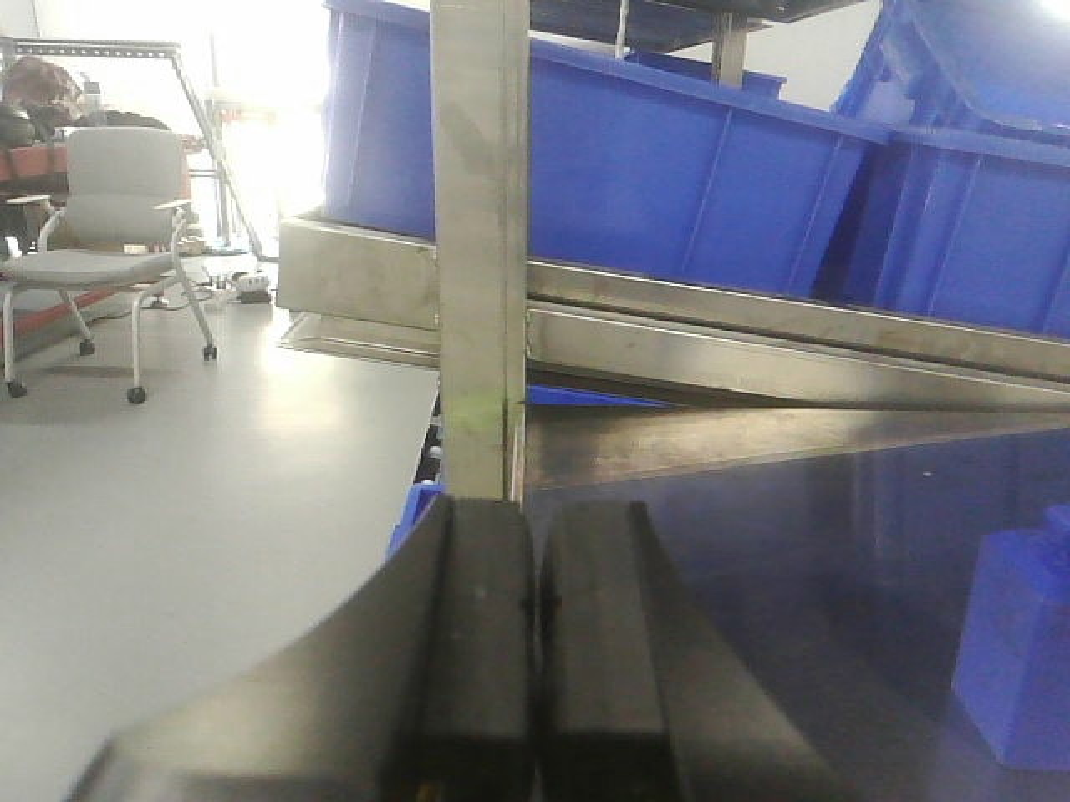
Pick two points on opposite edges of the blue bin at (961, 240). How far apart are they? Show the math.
Actual span ≈ 14.5 cm
Edge pixels: (949, 318), (978, 134)
Span in pixels = √((978 − 949)² + (318 − 134)²) = 186 px
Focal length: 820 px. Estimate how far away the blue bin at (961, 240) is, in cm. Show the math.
Distance from the camera = focal length × actual span / span in pixels = 820 × 14.5 / 186 = 63.9 cm
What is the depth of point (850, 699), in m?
0.314
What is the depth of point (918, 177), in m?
0.658
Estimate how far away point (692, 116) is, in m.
0.671
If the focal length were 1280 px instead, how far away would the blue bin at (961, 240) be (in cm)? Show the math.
Distance from the camera = focal length × actual span / span in pixels = 1280 × 14.5 / 186 = 99.8 cm
